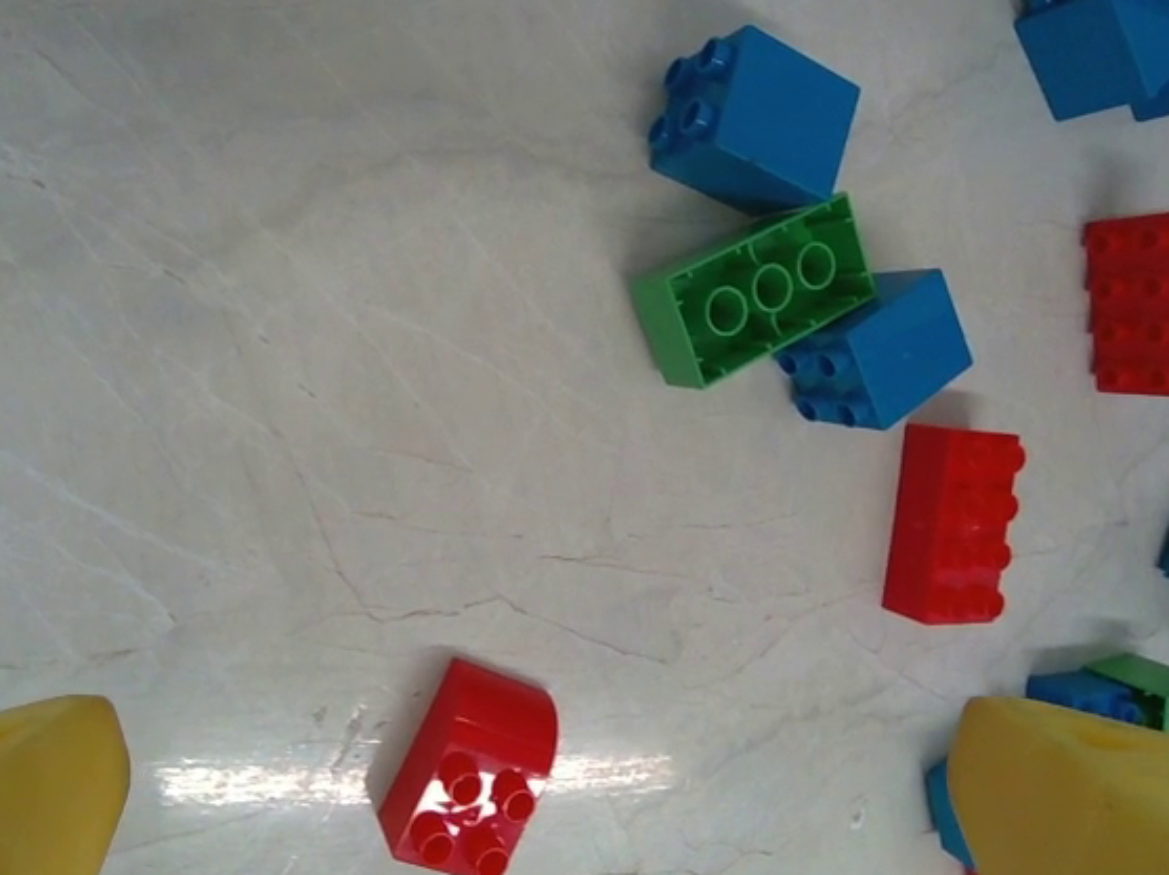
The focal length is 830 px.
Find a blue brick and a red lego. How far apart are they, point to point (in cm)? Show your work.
Blue brick: at (750, 133), depth ≈ 20.4 cm
Red lego: at (456, 806), depth ≈ 20.5 cm
Gap across the image ≈ 18.3 cm
Depth gap = 20.5 − 20.4 = 0.1 cm
Straight-line distance = √(gap across the image² + depth gap²) = √(18.3² + 0.1²) = 18.3 cm
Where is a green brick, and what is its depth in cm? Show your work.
Pixel: (718, 311)
Edge pixels: (649, 341), (860, 248)
Size in the image = √((860 − 649)² + (341 − 248)²) = 231 px
True size ≈ 6.7 cm
Depth = focal length × true size / size in the image = 830 × 6.7 / 231 = 24.1 cm
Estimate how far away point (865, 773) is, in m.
0.285
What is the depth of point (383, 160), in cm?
20.2
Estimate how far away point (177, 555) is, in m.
0.193
